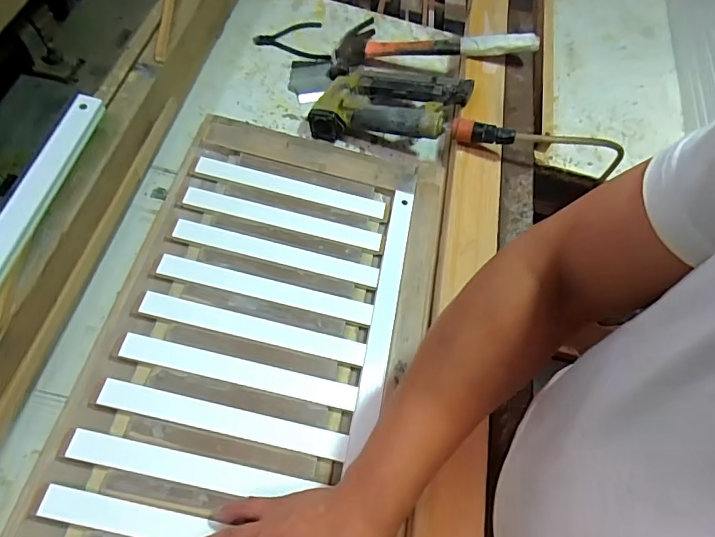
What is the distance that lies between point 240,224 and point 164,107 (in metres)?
0.185

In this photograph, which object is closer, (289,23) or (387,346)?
(387,346)

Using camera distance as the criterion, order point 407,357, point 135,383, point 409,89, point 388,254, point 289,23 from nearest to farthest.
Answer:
point 135,383 < point 407,357 < point 388,254 < point 409,89 < point 289,23

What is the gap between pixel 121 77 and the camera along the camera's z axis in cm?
54.7

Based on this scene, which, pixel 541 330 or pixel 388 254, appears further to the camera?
pixel 388 254

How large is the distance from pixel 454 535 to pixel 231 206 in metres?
0.399

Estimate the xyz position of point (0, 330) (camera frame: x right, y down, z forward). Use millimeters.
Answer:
(-294, 51, 394)

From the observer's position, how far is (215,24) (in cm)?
73.8

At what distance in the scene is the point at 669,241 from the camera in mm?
251

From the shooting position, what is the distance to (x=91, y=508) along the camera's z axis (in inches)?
15.51

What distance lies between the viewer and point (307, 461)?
1.448ft

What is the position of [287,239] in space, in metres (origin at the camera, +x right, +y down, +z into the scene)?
(-0.079, -0.032, 0.545)

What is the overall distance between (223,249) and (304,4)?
0.500m

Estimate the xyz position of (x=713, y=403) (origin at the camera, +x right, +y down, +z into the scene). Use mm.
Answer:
(153, 58, 211)

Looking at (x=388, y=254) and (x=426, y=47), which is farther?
(x=426, y=47)

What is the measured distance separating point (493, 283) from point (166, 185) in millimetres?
430

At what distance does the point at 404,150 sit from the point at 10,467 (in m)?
0.574

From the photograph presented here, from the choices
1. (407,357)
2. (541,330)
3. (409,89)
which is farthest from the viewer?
(409,89)

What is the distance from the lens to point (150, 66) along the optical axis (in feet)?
1.852

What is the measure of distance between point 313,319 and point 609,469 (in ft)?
1.015

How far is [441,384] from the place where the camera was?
351 mm

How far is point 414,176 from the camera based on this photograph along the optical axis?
62.2 cm

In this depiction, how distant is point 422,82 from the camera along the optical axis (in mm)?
674
